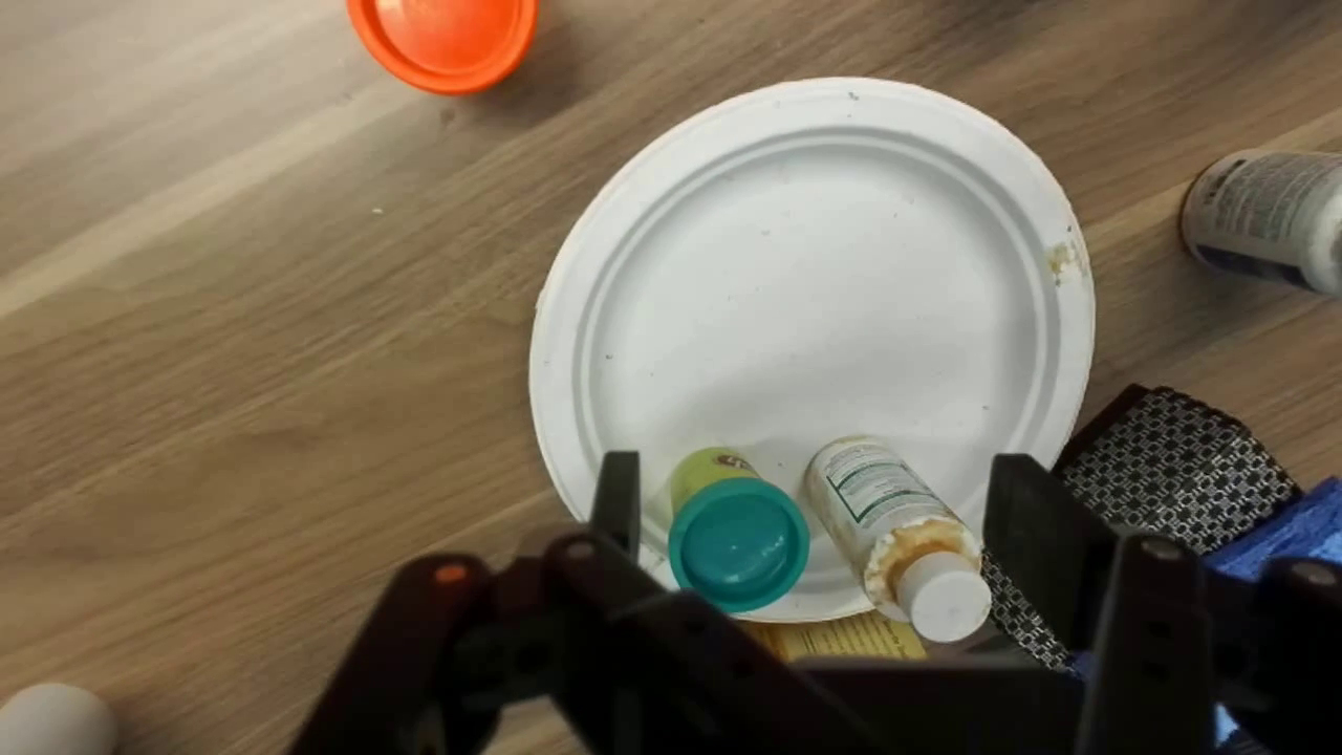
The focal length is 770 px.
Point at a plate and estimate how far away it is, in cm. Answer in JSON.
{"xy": [818, 273], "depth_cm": 29.7}
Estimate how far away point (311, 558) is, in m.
0.316
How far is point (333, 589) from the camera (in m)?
0.322
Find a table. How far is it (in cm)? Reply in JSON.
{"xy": [262, 397], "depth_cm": 29.3}
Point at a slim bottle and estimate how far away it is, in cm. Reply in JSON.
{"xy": [877, 497], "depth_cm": 27.1}
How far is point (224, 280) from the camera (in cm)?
27.8
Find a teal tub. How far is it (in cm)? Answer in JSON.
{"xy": [740, 544], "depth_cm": 27.3}
